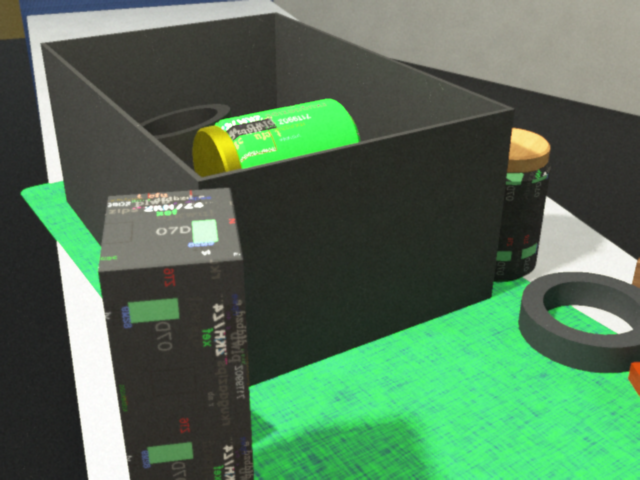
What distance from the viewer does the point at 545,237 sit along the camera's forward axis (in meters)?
0.783

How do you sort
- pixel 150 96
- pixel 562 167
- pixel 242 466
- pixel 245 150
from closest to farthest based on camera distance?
pixel 242 466
pixel 245 150
pixel 150 96
pixel 562 167

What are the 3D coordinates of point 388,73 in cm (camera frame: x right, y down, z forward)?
(6.3, -15.2, 72.7)

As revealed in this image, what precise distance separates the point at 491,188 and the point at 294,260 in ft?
0.587

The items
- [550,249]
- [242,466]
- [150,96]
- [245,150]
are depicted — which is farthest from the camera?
[150,96]

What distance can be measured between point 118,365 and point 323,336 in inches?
10.25

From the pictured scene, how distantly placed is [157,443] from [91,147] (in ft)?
1.260

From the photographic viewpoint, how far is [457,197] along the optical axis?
2.004ft

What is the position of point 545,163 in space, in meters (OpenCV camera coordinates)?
(0.189, -0.064, 0.666)

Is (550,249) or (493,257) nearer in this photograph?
(493,257)

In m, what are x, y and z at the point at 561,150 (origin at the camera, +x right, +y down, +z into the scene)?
(0.967, -0.358, 3.185)

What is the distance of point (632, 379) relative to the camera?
57.9cm

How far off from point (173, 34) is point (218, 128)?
0.764 feet

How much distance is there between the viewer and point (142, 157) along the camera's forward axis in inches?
22.54

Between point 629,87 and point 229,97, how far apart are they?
3.064 metres

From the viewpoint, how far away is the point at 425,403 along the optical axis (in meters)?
0.563

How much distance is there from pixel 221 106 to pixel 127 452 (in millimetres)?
434

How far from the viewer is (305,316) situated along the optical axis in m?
0.579

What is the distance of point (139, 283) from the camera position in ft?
1.104

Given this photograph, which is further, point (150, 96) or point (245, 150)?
point (150, 96)

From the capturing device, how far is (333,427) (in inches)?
21.31

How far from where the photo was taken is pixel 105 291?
336 millimetres
